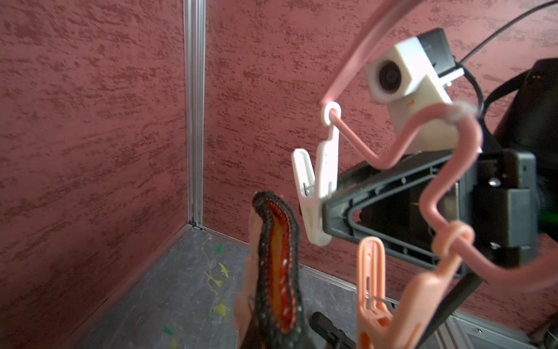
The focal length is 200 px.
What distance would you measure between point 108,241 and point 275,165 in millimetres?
391

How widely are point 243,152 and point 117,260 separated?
14.27 inches

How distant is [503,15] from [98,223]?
77.5 centimetres

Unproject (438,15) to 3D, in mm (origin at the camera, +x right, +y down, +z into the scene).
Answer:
(285, -259, 344)

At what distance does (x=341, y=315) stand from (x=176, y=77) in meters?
0.662

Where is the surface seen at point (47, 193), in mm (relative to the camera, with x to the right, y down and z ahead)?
(-320, 26, 272)

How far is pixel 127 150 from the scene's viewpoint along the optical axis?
375 millimetres

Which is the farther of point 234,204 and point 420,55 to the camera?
point 234,204

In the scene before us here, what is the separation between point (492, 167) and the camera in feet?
0.353

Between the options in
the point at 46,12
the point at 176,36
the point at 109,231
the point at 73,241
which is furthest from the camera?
the point at 176,36

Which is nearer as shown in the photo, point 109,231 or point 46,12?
point 46,12

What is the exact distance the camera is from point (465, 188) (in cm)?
10.7

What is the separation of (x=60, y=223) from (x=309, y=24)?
1.778ft

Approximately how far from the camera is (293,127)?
48.6 centimetres

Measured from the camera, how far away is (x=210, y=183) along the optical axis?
62.3 cm

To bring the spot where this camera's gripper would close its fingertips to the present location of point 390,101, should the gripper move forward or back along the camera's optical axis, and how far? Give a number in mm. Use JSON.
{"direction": "forward", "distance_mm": 49}

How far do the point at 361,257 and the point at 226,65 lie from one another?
49.6 cm

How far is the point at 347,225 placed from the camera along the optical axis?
0.340ft

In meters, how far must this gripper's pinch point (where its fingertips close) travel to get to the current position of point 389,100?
0.139

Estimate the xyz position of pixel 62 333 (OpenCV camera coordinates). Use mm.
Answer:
(-381, 265, 346)

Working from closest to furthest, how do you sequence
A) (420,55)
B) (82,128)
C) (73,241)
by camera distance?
(420,55), (82,128), (73,241)

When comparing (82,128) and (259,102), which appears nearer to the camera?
(82,128)

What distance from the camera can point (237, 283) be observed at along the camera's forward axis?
49.9 cm

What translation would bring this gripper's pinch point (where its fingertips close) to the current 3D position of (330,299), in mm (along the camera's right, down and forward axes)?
(140, 258, 415)

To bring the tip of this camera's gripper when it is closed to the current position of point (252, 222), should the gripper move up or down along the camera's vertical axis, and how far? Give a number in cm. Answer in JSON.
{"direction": "up", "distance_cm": 2.7}

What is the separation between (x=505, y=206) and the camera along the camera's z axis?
0.099 m

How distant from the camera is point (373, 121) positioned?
43.2 cm
